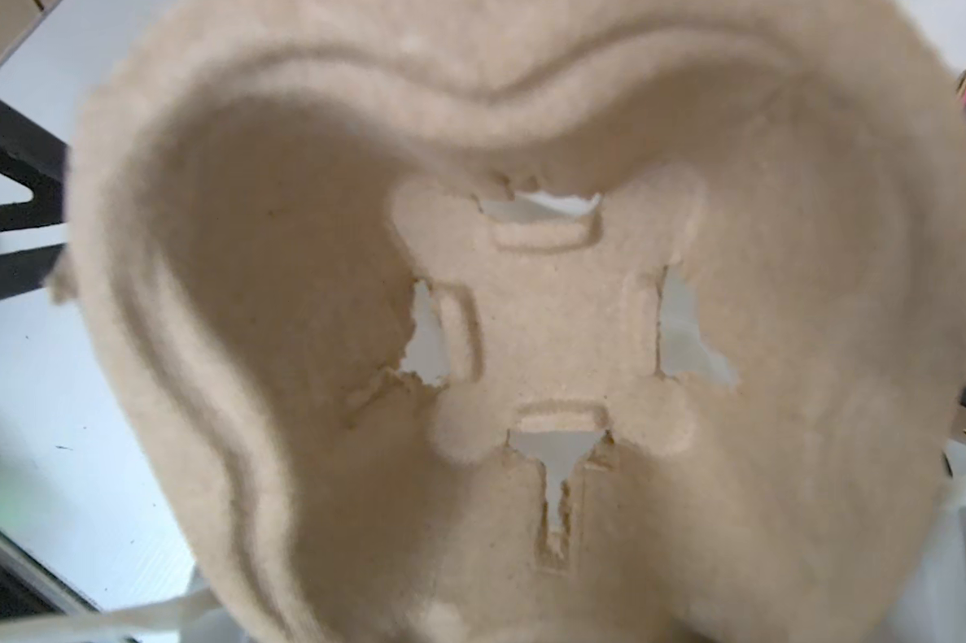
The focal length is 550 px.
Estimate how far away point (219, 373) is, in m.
0.07
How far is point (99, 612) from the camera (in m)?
0.34
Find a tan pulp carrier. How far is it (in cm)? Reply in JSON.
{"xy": [522, 324], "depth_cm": 9.9}
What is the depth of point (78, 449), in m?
0.37
